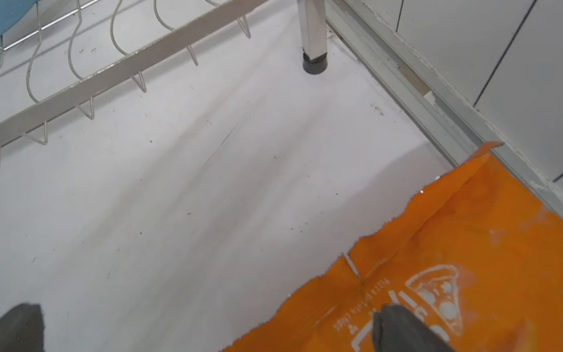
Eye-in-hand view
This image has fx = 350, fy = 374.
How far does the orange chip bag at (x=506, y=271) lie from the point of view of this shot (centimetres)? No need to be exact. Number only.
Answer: 16
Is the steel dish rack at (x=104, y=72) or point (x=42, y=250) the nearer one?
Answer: steel dish rack at (x=104, y=72)
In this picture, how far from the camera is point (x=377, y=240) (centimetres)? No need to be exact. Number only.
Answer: 17
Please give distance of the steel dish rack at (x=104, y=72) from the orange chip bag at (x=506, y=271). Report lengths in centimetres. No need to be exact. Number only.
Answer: 19
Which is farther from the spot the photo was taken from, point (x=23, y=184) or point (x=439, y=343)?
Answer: point (x=23, y=184)
